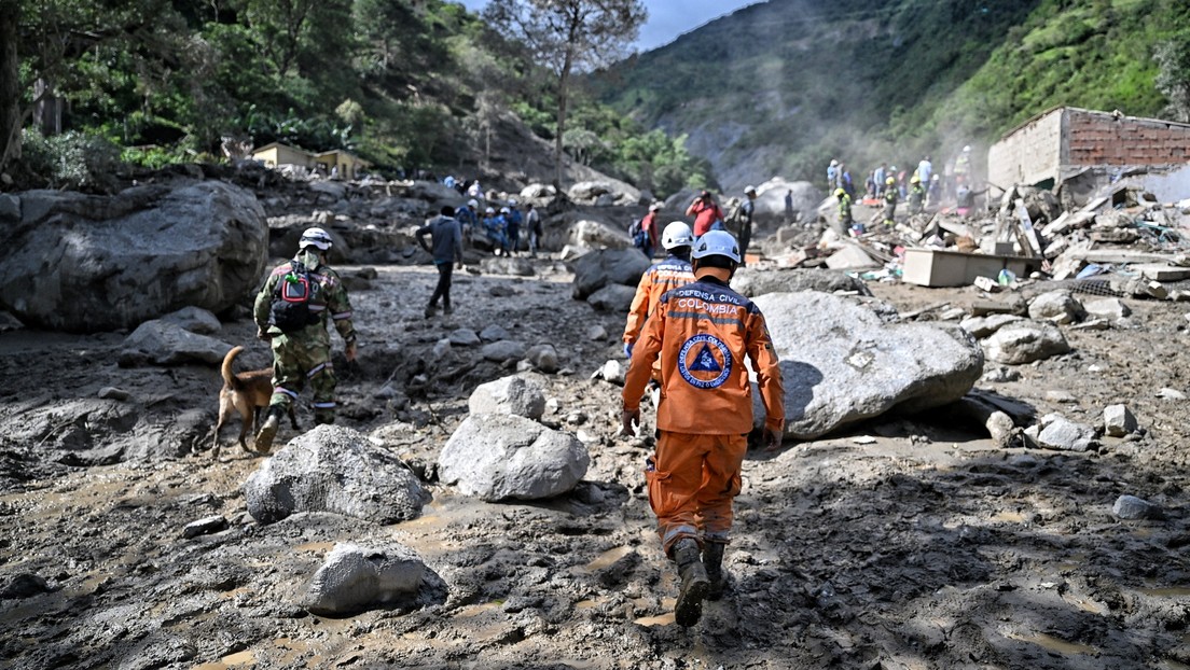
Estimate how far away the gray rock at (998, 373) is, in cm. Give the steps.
Edges: (982, 375), (1021, 375)
True size ≈ 33.9 cm
Size in the image = 1021 − 982 = 39 px
Focal length ≈ 740 px
Depth = focal length × true size / size in the image = 740 × 33.9 / 39 = 643.2 cm
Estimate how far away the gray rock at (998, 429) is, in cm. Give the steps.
Edges: (1000, 410), (1000, 447)
True size ≈ 24.9 cm
Size in the image = 447 − 410 = 37 px
Depth = focal length × true size / size in the image = 740 × 24.9 / 37 = 498.0 cm
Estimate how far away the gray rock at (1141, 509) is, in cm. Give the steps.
Edges: (1112, 508), (1161, 508)
True size ≈ 25.1 cm
Size in the image = 1161 − 1112 = 49 px
Depth = focal length × true size / size in the image = 740 × 25.1 / 49 = 379.1 cm
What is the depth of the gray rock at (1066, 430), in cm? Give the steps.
Edges: (1042, 422), (1094, 441)
True size ≈ 36.8 cm
Size in the image = √((1094 − 1042)² + (441 − 422)²) = 55 px
Depth = focal length × true size / size in the image = 740 × 36.8 / 55 = 495.1 cm
